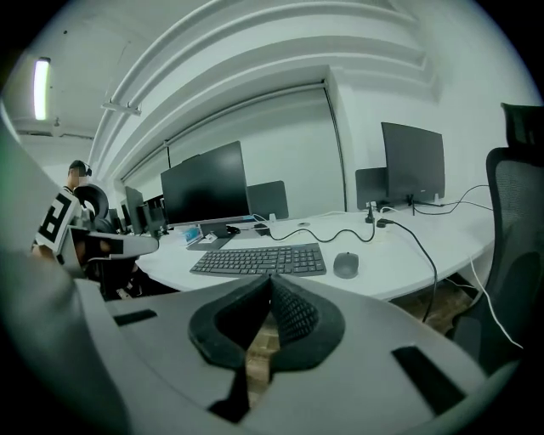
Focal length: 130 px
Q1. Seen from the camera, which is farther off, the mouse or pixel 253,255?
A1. That's pixel 253,255.

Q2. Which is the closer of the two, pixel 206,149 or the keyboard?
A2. Pretty sure it's the keyboard.

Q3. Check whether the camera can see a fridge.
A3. no

